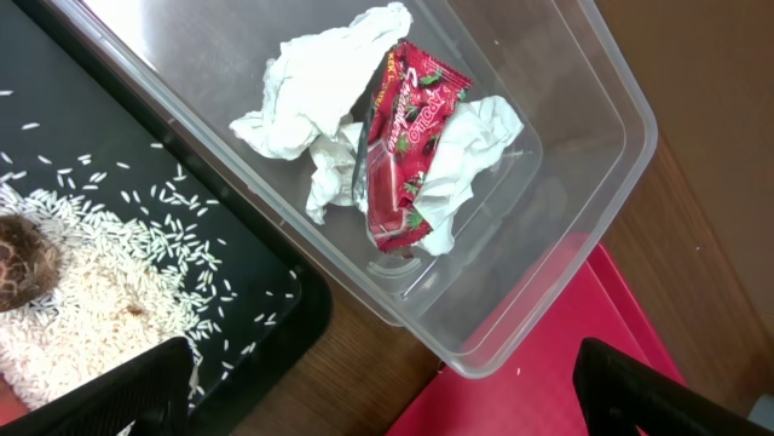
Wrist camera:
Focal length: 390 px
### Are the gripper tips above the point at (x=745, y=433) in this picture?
yes

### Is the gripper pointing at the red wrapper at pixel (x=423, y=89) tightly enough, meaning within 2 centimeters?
no

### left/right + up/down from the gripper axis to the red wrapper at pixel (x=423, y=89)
2.3 centimeters right; 3.8 centimeters up

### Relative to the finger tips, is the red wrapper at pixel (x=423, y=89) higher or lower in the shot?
higher

